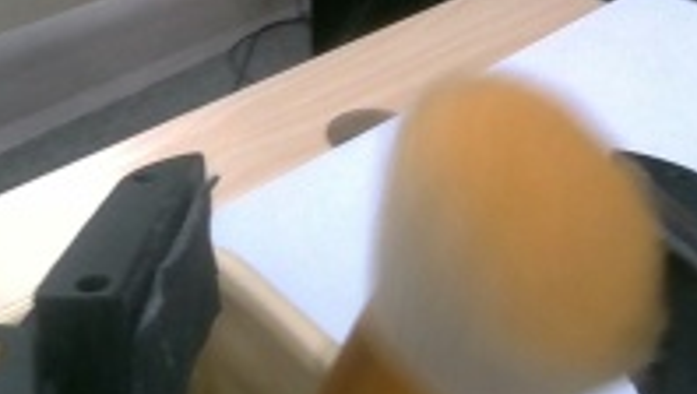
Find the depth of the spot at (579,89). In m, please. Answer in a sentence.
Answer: The picture puts the spot at (579,89) at a depth of 0.414m.
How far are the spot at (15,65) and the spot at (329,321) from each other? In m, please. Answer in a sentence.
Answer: The straight-line distance between the spot at (15,65) and the spot at (329,321) is 1.382m.
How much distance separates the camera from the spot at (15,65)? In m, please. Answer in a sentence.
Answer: Looking through the camera, the spot at (15,65) is about 1.466m away.
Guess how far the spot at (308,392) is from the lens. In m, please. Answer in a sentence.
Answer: From the viewpoint of this photo, the spot at (308,392) is 0.141m away.
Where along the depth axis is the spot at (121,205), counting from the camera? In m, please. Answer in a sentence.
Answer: Measured from the camera, the spot at (121,205) is 0.091m away.
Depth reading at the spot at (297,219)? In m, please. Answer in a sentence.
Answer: The distance between the lens and the spot at (297,219) is 0.326m.
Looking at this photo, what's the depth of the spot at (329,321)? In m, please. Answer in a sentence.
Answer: The distance between the lens and the spot at (329,321) is 0.281m.
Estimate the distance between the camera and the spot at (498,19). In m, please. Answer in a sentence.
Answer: In this image, the depth of the spot at (498,19) is roughly 0.520m.
